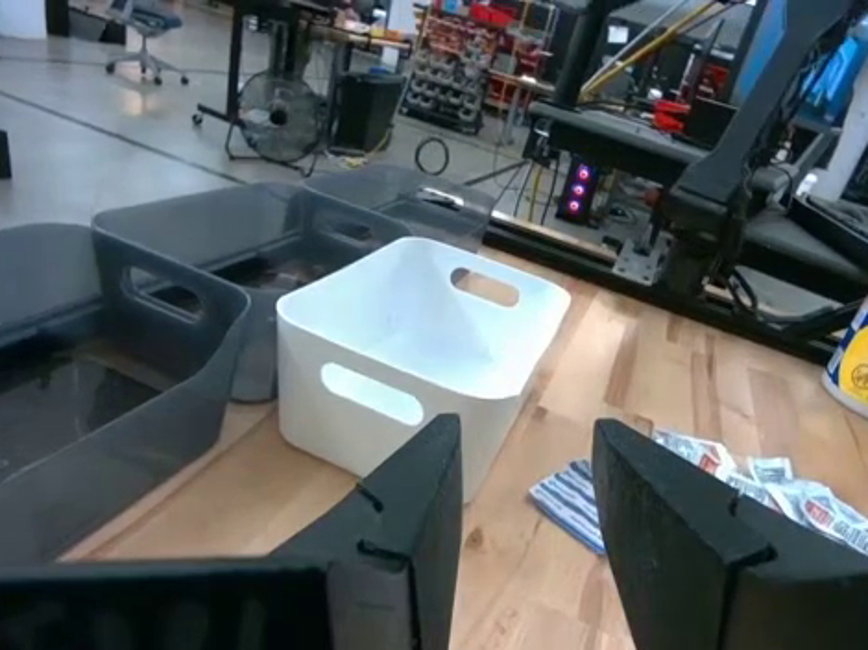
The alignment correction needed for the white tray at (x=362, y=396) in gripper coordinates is 80 millimeters to the left and 97 millimeters down.
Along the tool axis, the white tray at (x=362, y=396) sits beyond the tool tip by 223 millimeters.
